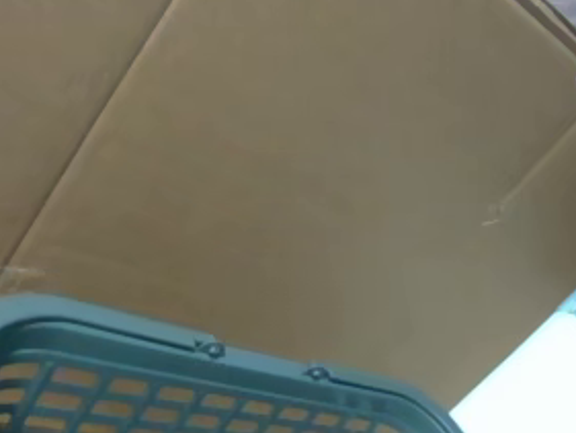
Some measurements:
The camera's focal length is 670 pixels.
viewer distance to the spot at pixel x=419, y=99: 54.6 centimeters
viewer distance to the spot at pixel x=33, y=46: 45.0 centimeters
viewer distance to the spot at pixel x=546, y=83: 57.0 centimeters
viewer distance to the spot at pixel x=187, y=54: 47.6 centimeters
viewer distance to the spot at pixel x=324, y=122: 53.8 centimeters
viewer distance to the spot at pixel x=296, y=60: 49.8 centimeters
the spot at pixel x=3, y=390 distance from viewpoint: 42.6 centimeters
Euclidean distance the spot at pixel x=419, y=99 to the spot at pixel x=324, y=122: 8.2 centimeters
